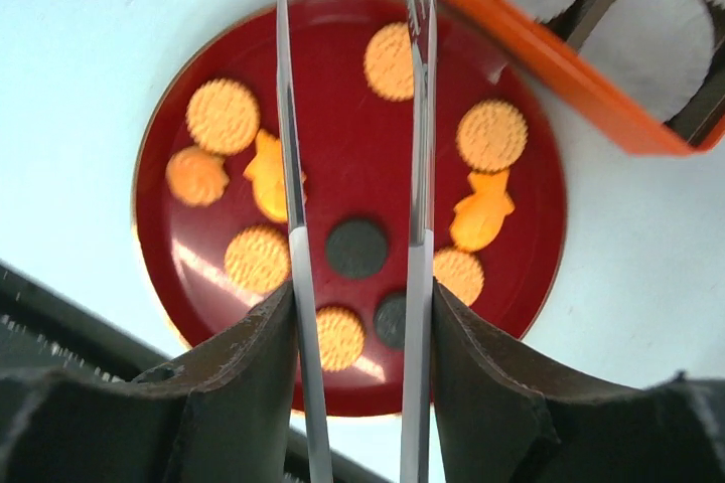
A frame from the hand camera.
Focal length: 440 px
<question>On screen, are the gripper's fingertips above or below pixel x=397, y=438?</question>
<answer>above</answer>
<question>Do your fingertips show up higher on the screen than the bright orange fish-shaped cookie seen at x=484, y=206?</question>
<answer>no</answer>
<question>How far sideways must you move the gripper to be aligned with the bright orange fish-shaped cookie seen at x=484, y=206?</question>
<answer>8.5 centimeters right</answer>
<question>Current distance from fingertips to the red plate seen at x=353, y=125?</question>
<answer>18.6 centimeters</answer>
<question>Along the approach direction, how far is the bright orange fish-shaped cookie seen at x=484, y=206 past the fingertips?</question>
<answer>13.2 centimeters</answer>
